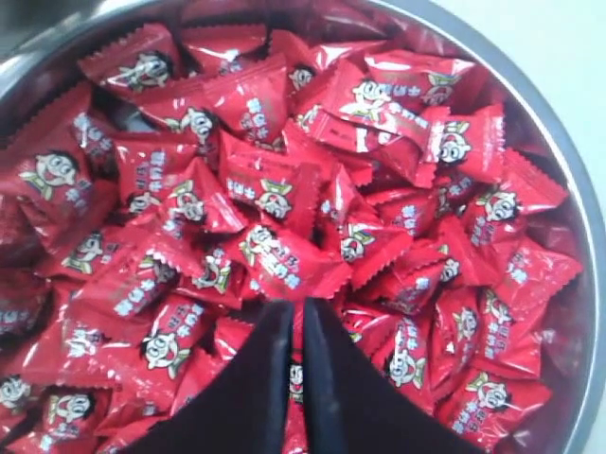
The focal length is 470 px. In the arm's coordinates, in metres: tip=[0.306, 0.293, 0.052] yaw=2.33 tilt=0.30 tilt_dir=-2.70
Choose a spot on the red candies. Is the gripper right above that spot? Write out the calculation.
Red candies: pixel (275, 199)
Spot straight below the gripper: (288, 296)
Gap right in the picture ~ -0.005 m
Gap up in the picture ~ 0.032 m
Picture right, in the arm's axes = (cos(yaw), sin(yaw)) = (cos(2.33), sin(2.33)) = (-0.688, 0.725)
Picture up, in the arm's axes = (-sin(yaw), cos(yaw)) = (-0.725, -0.688)
Move = gap right * picture right + gap up * picture up = -0.005 * (-0.688, 0.725) + 0.032 * (-0.725, -0.688) = (-0.020, -0.026) m
Goal = tip + move = (0.306, 0.293) + (-0.020, -0.026) = (0.286, 0.267) m
Distance to move = sqrt((-0.020)**2 + (-0.026)**2) = 0.033 m
Lined up (within 0.02 m)? 0.033 >= 0.02, so no
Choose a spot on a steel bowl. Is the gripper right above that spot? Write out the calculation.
Steel bowl: pixel (573, 199)
Spot straight below the gripper: (288, 296)
Gap right in the picture ~ 0.099 m
Gap up in the picture ~ 0.034 m
Picture right, in the arm's axes = (cos(yaw), sin(yaw)) = (cos(2.33), sin(2.33)) = (-0.688, 0.725)
Picture up, in the arm's axes = (-sin(yaw), cos(yaw)) = (-0.725, -0.688)
Move = gap right * picture right + gap up * picture up = 0.099 * (-0.688, 0.725) + 0.034 * (-0.725, -0.688) = (-0.093, 0.048) m
Goal = tip + move = (0.306, 0.293) + (-0.093, 0.048) = (0.213, 0.341) m
Distance to move = sqrt((-0.093)**2 + 0.048**2) = 0.105 m
Lined up (within 0.02 m)? 0.105 >= 0.02, so no
